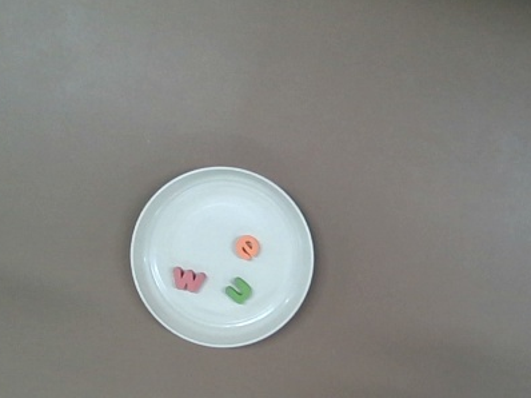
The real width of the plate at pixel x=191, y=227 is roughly 0.199 meters.
